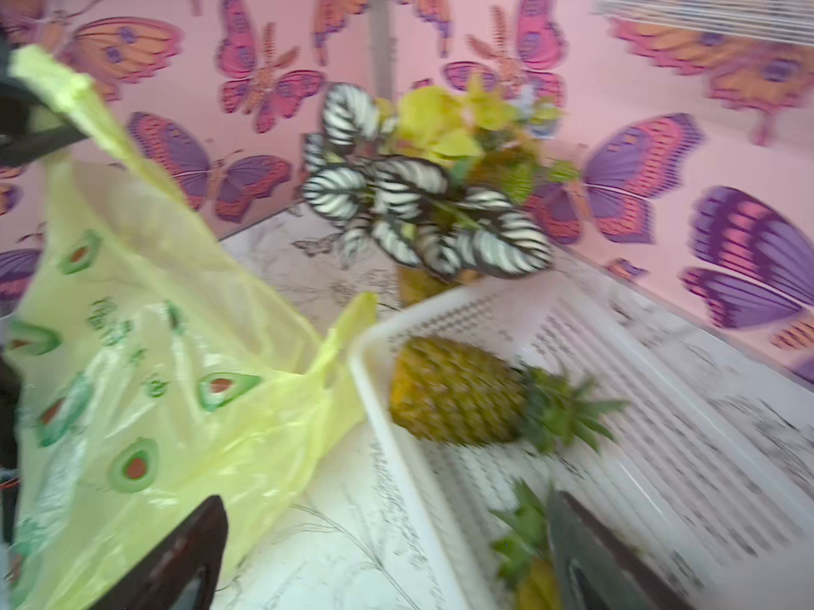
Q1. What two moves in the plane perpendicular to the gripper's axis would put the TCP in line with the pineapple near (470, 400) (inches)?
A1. 3.0 in right; 5.0 in down

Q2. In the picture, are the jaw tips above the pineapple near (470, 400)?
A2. no

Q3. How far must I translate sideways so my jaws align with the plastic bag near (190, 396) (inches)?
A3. 7.7 in left

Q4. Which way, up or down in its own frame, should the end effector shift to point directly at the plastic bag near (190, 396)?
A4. down

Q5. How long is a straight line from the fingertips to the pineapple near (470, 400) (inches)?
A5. about 9.7 in

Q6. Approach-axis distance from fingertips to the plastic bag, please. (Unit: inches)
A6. about 8.6 in

